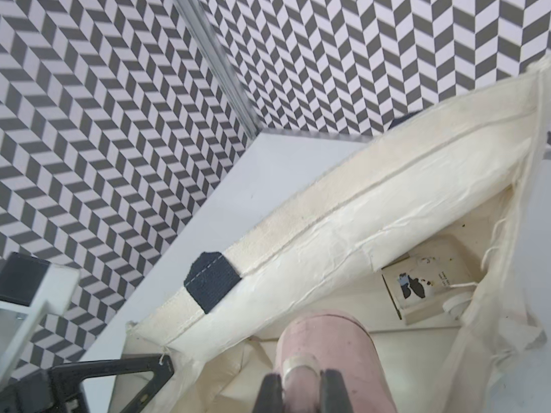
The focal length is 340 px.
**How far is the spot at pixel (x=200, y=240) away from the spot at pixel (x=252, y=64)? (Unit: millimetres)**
Around 334 mm.

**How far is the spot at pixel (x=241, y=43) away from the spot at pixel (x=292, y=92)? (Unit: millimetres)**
Around 130 mm.

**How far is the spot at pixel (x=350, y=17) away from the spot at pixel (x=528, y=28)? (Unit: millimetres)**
Around 210 mm.

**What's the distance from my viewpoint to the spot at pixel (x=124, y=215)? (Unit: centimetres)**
Somewhere near 64.0 cm.

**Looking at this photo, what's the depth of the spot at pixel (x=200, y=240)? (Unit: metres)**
Its depth is about 0.602 m.

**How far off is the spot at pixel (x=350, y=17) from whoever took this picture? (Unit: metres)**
I'd say 0.476 m.

